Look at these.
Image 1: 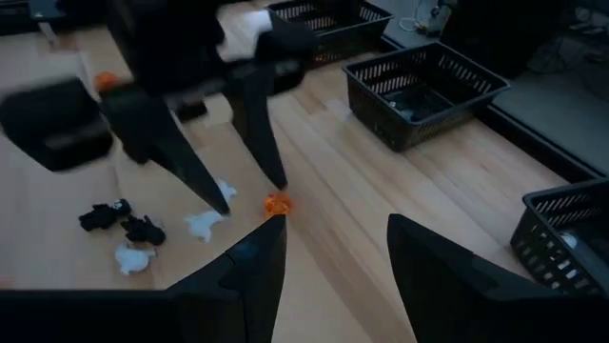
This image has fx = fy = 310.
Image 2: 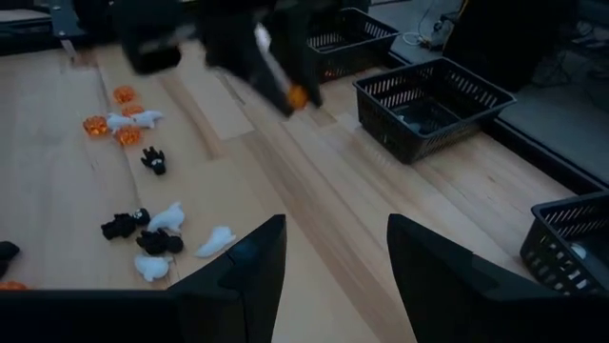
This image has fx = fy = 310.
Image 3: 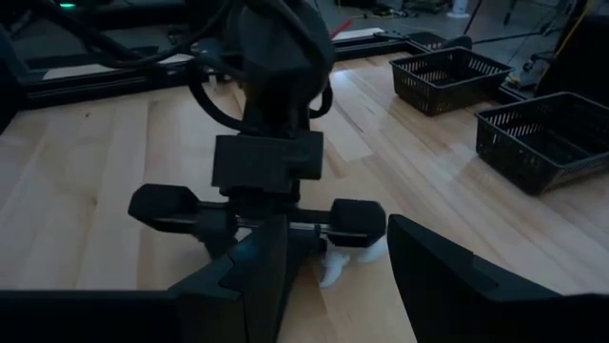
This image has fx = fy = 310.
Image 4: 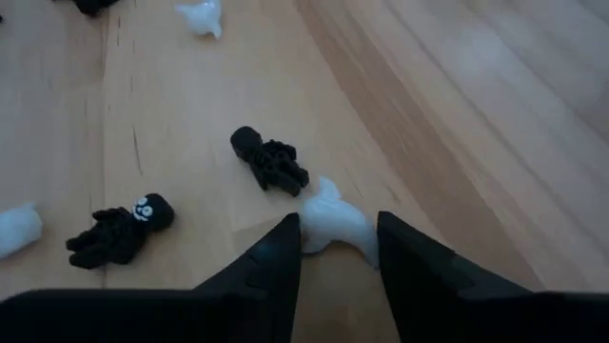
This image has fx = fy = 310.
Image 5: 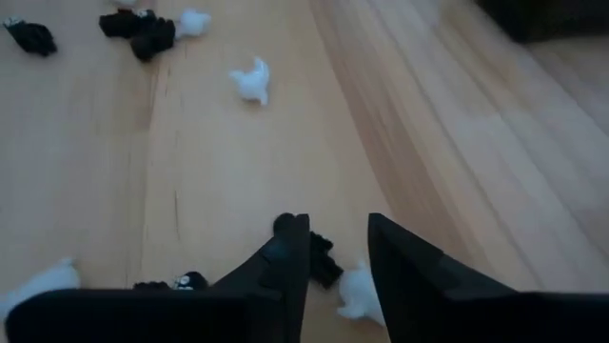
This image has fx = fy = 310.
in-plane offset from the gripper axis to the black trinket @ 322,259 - 0.2 inches left and 0.8 inches down
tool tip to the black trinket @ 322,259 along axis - 0.4 inches
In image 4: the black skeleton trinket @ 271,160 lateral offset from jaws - 0.9 inches left
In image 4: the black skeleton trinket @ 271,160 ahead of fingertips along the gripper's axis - 0.6 inches
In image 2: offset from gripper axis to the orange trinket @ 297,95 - 0.8 inches left and 1.0 inches up
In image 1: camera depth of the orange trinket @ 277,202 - 10.6 inches
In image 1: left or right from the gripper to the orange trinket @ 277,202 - Left
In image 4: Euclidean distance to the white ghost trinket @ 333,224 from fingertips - 0.2 inches
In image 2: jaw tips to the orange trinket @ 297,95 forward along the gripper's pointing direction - 6.1 inches
